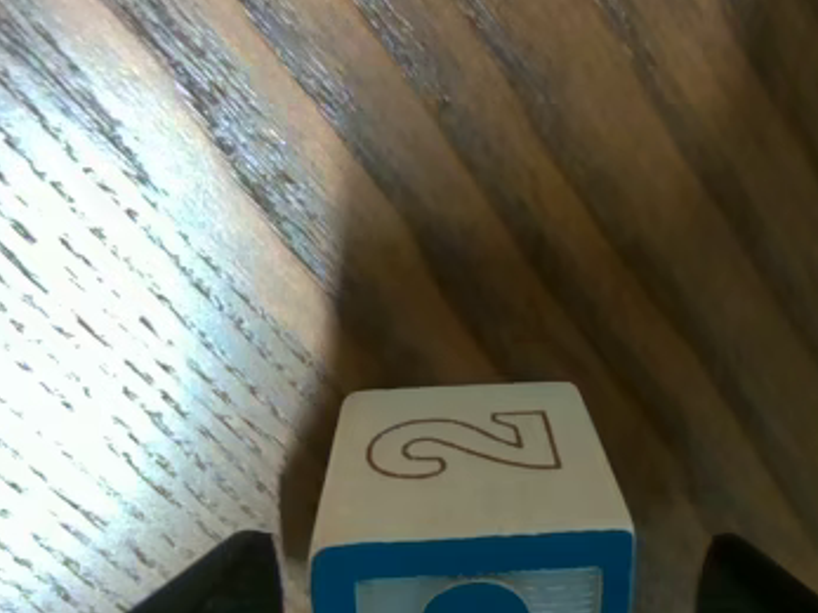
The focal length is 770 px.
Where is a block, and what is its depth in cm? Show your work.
Position in the image: (472, 529)
Endpoints: (312, 555), (632, 555)
Span in the image = 632 - 312 = 320 px
Real span ≈ 2.9 cm
Depth = focal length · real span / span in the image = 770 · 2.9 / 320 = 7.0 cm
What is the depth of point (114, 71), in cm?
8.1
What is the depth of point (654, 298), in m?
0.094
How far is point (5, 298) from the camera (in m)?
0.089
